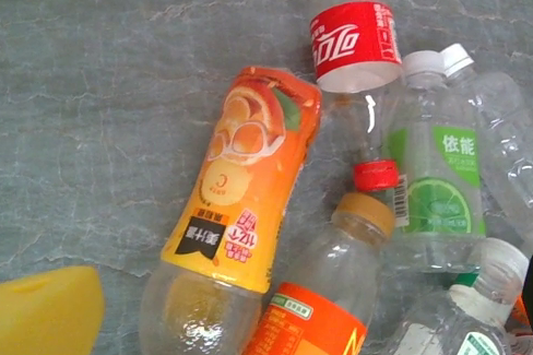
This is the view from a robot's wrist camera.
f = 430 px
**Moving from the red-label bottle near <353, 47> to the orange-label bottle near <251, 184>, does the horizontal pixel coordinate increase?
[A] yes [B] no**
[B] no

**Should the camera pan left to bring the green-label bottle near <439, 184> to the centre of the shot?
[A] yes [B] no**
[B] no

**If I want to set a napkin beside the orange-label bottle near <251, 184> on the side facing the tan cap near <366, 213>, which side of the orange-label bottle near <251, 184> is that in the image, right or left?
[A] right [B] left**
[A] right

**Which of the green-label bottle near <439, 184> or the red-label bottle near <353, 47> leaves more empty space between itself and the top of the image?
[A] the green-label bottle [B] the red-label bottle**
[A] the green-label bottle

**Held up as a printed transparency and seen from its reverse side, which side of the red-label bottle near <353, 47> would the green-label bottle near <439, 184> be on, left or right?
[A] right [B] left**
[B] left

